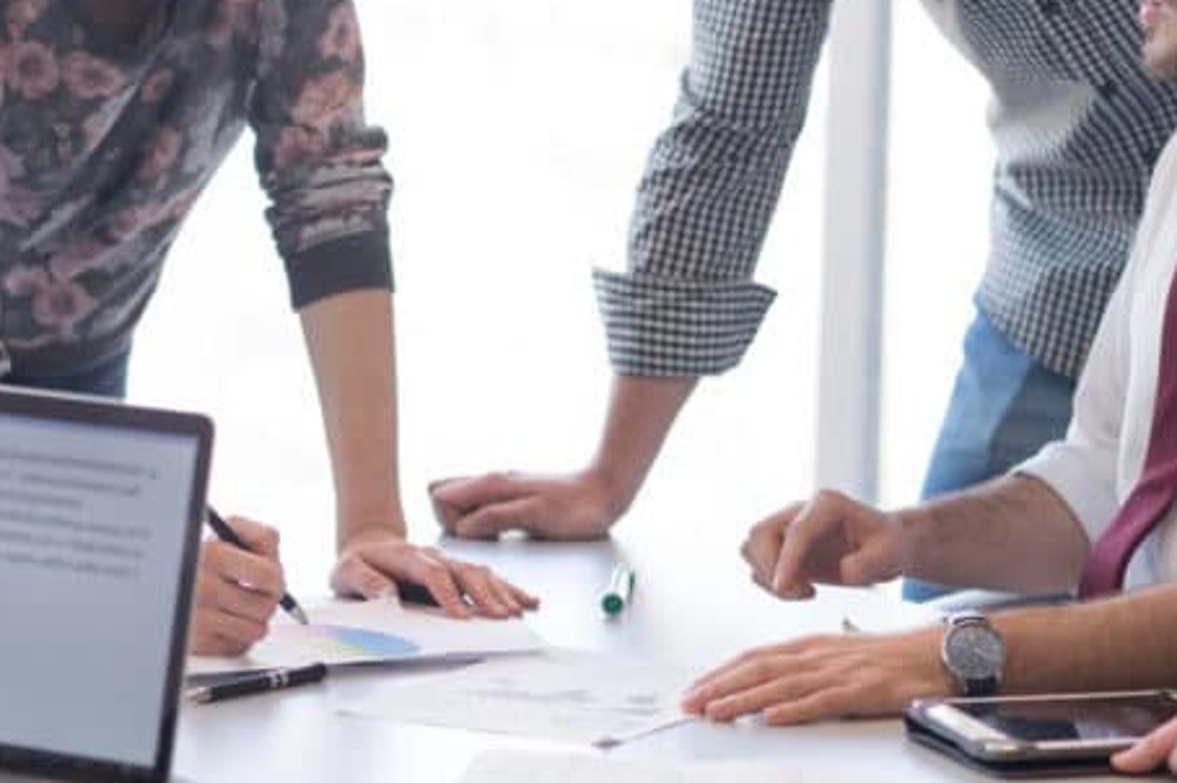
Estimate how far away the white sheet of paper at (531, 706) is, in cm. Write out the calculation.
Edges: (334, 693), (685, 717)
True size ≈ 24.6 cm
Apparent size = sqrt((685 - 334)^2 + (717 - 693)^2) = 352 px
Focal length ≈ 6070 px
Distance from the camera = focal length * true size / apparent size = 6070 * 24.6 / 352 = 424.2 cm
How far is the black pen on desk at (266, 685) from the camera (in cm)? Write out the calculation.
Edges: (186, 693), (328, 670)
True size ≈ 10.1 cm
Apparent size = sqrt((328 - 186)^2 + (693 - 670)^2) = 144 px
Distance from the camera = focal length * true size / apparent size = 6070 * 10.1 / 144 = 425.7 cm
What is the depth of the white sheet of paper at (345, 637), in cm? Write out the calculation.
Edges: (190, 655), (543, 639)
True size ≈ 25.7 cm
Apparent size = sqrt((543 - 190)^2 + (655 - 639)^2) = 353 px
Distance from the camera = focal length * true size / apparent size = 6070 * 25.7 / 353 = 441.9 cm
